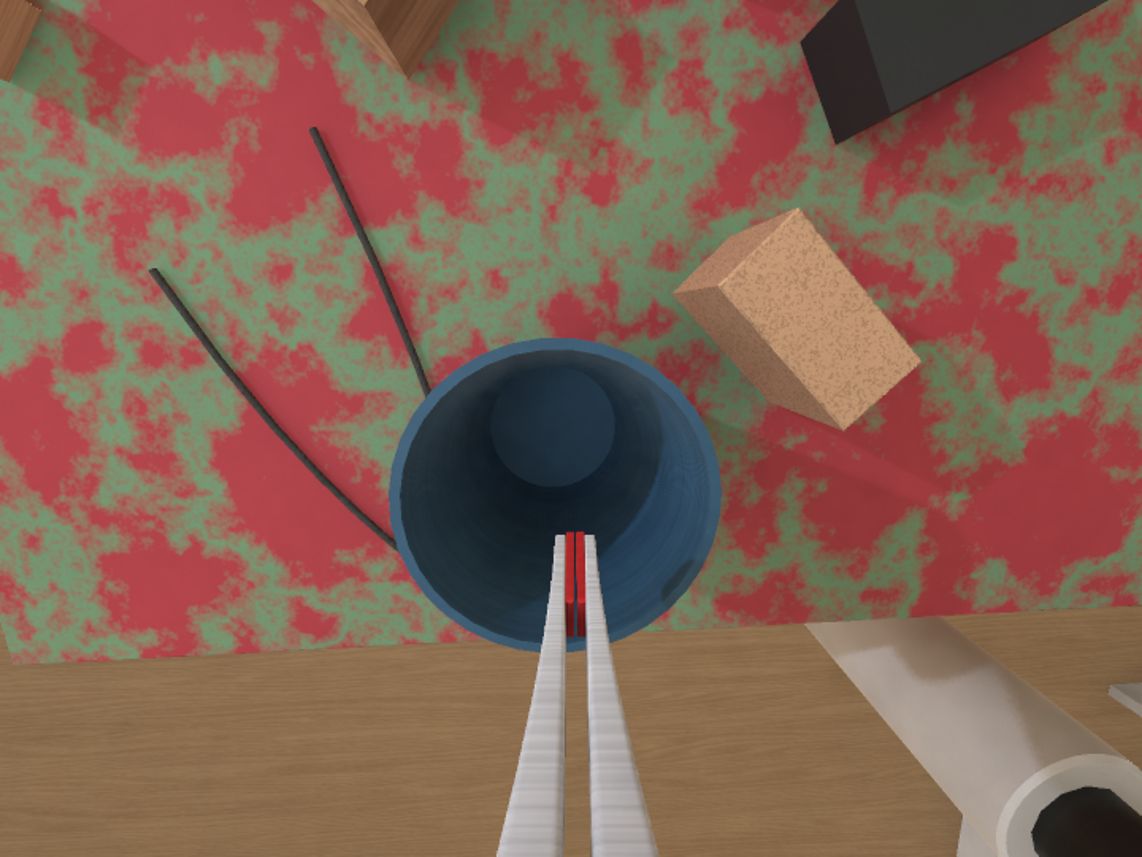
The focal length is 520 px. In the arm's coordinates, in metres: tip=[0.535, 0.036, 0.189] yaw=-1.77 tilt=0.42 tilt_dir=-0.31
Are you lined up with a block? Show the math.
Block: at (915, 49)
Spot straight below the gripper: (561, 438)
Offset right in the image ≈ 0.125 m
Offset up in the image ≈ 0.147 m
Image right, in the arm's axes = (cos(yaw), sin(yaw)) = (cos(-1.77), sin(-1.77)) = (-0.198, -0.980)
Image up, in the arm's axes = (-sin(yaw), cos(yaw)) = (0.980, -0.198)
Move = offset right × image right + offset up × image up = 0.125 × (-0.198, -0.980) + 0.147 × (0.980, -0.198) = (0.119, -0.152) m
Target = tip + move = (0.535, 0.036) + (0.119, -0.152) = (0.654, -0.116) m
Length of the move = √(0.119² + (-0.152)²) = 0.193 m
Lined up (within 0.02 m)? 0.193 ≥ 0.02, so no
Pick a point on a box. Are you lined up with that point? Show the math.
Box: at (797, 321)
Spot straight below the gripper: (561, 438)
Offset right in the image ≈ 0.077 m
Offset up in the image ≈ 0.053 m
Image right, in the arm's axes = (cos(yaw), sin(yaw)) = (cos(-1.77), sin(-1.77)) = (-0.198, -0.980)
Image up, in the arm's axes = (-sin(yaw), cos(yaw)) = (0.980, -0.198)
Move = offset right × image right + offset up × image up = 0.077 × (-0.198, -0.980) + 0.053 × (0.980, -0.198) = (0.037, -0.086) m
Target = tip + move = (0.535, 0.036) + (0.037, -0.086) = (0.572, -0.050) m
Length of the move = √(0.037² + (-0.086)²) = 0.094 m
Lined up (within 0.02 m)? 0.094 ≥ 0.02, so no
